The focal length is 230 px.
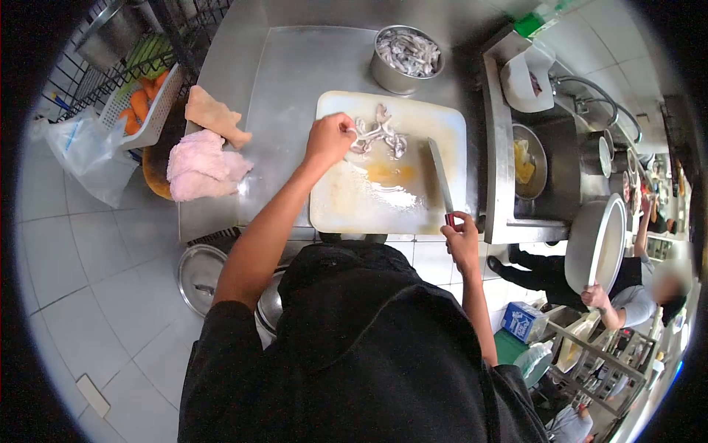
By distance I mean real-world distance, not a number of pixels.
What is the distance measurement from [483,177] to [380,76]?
0.411 metres

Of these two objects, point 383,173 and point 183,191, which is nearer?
point 183,191

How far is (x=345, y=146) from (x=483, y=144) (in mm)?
463

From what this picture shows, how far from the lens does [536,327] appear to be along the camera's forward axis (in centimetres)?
125.8

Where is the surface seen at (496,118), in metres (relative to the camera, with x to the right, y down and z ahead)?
(0.365, -0.287, 0.476)

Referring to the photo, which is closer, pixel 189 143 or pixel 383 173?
pixel 189 143

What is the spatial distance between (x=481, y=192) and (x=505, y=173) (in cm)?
9.8

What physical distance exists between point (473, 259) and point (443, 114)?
377 mm

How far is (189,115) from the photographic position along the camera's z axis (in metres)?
0.235

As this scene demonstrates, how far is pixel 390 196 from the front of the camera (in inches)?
20.68

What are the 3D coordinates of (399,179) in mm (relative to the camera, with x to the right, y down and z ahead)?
(93, -111, 531)

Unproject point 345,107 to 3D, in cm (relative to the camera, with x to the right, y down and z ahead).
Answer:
(-3.6, -28.1, 48.5)

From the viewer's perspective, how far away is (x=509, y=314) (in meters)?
1.520

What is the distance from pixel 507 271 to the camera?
4.550 ft

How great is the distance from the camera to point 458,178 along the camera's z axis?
1.809 feet

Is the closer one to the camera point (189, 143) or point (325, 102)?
point (189, 143)

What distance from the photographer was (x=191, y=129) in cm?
24.8

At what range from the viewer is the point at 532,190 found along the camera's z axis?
81.5 centimetres

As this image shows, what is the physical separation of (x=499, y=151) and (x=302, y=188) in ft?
1.632

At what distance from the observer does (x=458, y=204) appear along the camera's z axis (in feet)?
1.821

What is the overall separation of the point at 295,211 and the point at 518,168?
2.989 feet
